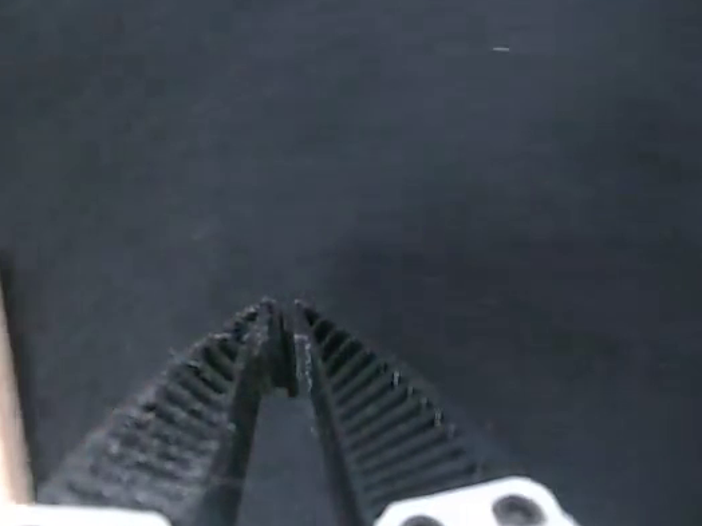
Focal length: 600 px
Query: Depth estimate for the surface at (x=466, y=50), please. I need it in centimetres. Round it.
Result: 15
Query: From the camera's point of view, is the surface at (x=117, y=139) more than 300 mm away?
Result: no
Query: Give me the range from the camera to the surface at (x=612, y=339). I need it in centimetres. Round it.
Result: 15
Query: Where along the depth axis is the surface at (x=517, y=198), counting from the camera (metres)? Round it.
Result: 0.15
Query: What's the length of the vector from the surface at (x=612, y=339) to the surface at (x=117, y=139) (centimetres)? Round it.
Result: 13
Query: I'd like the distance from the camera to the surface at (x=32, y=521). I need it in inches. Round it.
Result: 3
